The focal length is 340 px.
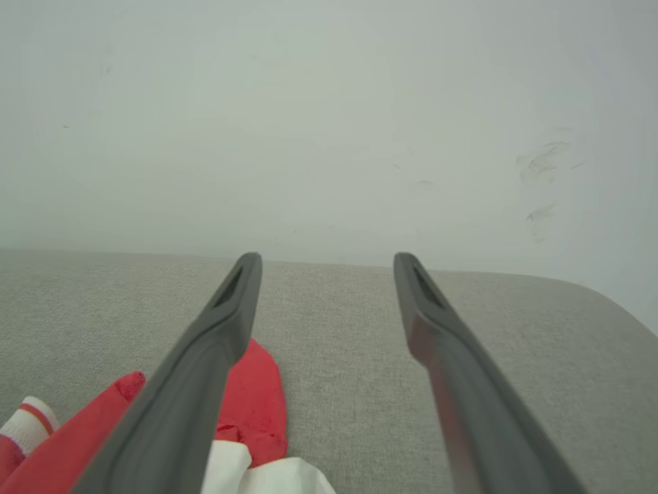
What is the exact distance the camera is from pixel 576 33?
0.47 m

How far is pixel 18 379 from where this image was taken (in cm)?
25.2

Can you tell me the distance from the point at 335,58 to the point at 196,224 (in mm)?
391

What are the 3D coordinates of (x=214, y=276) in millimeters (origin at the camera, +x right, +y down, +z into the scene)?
(-143, 36, 412)

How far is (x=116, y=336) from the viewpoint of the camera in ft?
0.98

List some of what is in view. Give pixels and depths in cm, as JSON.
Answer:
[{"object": "garment", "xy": [251, 405], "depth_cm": 22.4}]

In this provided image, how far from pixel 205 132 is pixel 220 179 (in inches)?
3.32

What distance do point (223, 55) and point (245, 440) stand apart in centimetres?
54.4

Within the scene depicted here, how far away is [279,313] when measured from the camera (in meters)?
0.34

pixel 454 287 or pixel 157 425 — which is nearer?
pixel 157 425

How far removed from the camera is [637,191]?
0.56m

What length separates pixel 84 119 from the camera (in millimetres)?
579

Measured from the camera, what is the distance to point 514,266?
63.8cm

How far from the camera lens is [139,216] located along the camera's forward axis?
0.65m

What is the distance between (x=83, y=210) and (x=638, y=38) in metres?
1.00

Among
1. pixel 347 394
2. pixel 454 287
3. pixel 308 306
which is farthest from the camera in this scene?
pixel 454 287

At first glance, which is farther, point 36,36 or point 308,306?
point 36,36

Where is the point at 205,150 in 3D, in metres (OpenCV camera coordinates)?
(-0.219, -0.171, 0.586)
